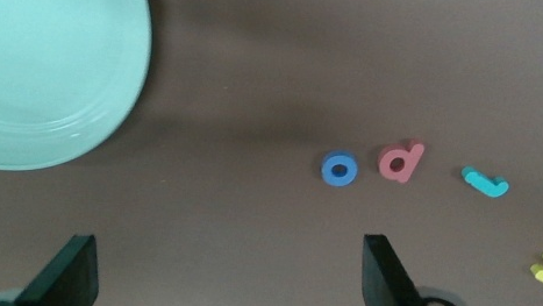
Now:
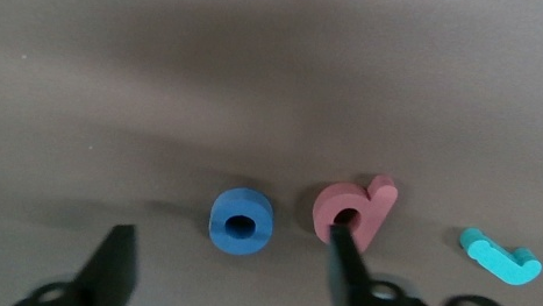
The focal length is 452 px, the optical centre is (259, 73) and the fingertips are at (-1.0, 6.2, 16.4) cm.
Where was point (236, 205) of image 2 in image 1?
[337, 158]
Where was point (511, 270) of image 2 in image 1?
[491, 188]
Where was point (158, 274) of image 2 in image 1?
[293, 197]
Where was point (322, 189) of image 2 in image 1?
[382, 147]
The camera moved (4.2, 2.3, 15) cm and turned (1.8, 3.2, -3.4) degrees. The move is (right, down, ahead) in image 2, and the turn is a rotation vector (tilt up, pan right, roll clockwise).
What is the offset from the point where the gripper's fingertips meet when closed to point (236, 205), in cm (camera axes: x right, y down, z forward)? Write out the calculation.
In image 1: (337, 158)
Lens distortion: small
With the camera's turn undone = (337, 158) rotated by (-1.8, -3.2, 3.4) degrees = (306, 176)
Parallax in x = 306 − 236 = 70 px
Pixels from centre = 306 − 259 = 47 px
Depth = (focal length × move right − pixels from centre × move ahead) ÷ parallax = (452 × 4.2 − 47 × 15) ÷ 70 = (1898.4 − 705) ÷ 70 = 1193.4 ÷ 70 = 17.0 cm
Right of the camera = (x − centre x) × depth ÷ focal length = (236 − 259) × 17.0 ÷ 452 = -0.9 cm
Down from the camera = (y − centre y) × depth ÷ focal length = (205 − 73) × 17.0 ÷ 452 = 5.0 cm
From the fingertips = (right, down, depth) − fingertips = (-0.9, 5.0, 17.0) − (-1.0, 6.2, 16.4) = (0.1, -1.2, 0.6) cm
Between the fingers? maybe
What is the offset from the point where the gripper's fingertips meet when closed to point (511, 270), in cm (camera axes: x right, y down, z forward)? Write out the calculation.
In image 1: (491, 188)
Lens distortion: small
With the camera's turn undone = (491, 188) rotated by (-1.8, -3.2, 3.4) degrees = (454, 213)
Parallax in x = 454 − 511 = -57 px
Pixels from centre = 454 − 259 = 195 px
Depth = (focal length × move right − pixels from centre × move ahead) ÷ parallax = (452 × 4.2 − 195 × 15) ÷ (-57) = (1898.4 − 2925) ÷ (-57) = -1026.6 ÷ (-57) = 18.0 cm
Right of the camera ≈ 10.2 cm
Down from the camera ≈ 7.9 cm
From the fingertips = (right, down, depth) − fingertips = (10.2, 7.9, 18.0) − (-1.0, 6.2, 16.4) = (11.2, 1.7, 1.6) cm
Between the fingers? no
